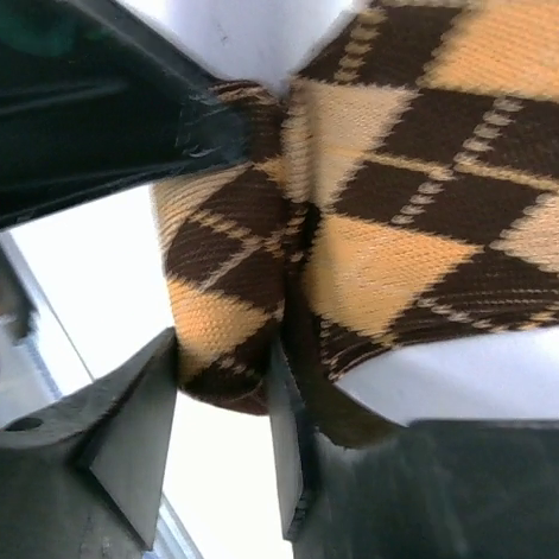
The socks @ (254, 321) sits 28 millimetres from the gripper's fingertips.
